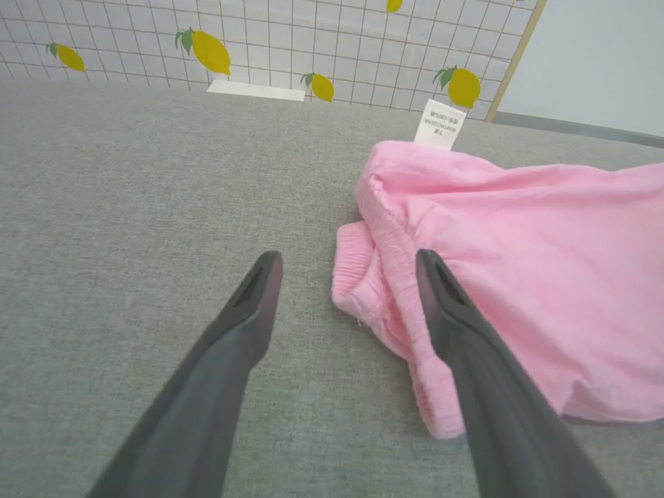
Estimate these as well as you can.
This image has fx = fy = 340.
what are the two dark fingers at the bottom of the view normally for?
They are used to grip and pick up objects.

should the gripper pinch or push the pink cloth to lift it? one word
Pinch

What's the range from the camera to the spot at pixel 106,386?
Approximately 138 mm.

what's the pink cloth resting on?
The pink cloth is lying on the grey surface.

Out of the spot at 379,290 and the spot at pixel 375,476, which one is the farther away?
The spot at 379,290.

